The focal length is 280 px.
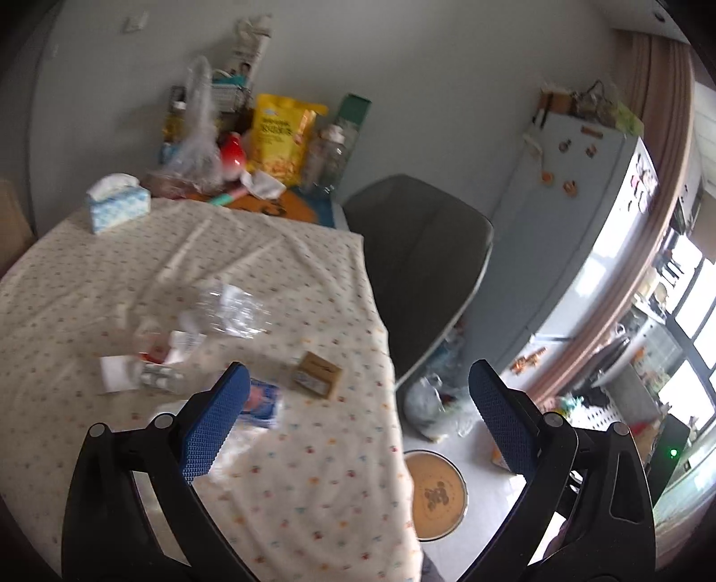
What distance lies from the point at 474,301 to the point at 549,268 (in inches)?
17.29

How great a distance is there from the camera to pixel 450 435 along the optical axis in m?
1.095

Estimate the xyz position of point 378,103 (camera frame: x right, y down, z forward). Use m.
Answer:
(0.078, -0.675, 0.852)

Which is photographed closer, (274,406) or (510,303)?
(274,406)

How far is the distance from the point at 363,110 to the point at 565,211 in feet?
2.668

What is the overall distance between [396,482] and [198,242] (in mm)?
477

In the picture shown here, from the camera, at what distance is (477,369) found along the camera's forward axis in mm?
100

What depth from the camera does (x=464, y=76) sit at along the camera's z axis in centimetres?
79.4

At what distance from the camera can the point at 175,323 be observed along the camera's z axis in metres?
0.284

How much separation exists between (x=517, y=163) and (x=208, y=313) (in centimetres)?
129.0

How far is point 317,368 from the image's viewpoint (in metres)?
0.277

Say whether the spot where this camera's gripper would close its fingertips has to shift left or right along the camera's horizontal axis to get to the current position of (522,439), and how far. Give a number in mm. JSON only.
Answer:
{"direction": "right", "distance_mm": 49}

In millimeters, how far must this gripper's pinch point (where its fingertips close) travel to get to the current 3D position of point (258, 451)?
168

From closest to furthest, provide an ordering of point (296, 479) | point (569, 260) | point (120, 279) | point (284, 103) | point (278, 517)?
point (278, 517), point (296, 479), point (120, 279), point (284, 103), point (569, 260)

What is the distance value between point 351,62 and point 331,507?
1146 mm

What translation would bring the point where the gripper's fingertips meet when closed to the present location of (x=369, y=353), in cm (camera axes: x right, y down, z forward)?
(1.6, 5.4, 23.0)

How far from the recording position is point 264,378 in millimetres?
277

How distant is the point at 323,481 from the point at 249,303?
22.9 cm

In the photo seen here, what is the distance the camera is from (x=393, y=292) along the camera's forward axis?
0.841m

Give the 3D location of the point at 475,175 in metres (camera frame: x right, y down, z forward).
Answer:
(0.510, -0.482, 1.045)

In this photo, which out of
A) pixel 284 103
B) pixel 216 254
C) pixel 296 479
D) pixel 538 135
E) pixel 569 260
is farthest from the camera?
pixel 538 135

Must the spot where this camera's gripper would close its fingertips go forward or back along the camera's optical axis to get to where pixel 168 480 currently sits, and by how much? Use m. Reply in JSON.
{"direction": "back", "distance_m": 0.091}

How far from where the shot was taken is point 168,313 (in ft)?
0.953

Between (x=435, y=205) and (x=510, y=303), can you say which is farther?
(x=510, y=303)

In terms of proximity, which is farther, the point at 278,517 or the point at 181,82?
the point at 181,82

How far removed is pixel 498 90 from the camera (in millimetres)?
822

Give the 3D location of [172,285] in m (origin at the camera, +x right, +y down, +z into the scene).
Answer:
(-0.264, -0.001, 0.328)
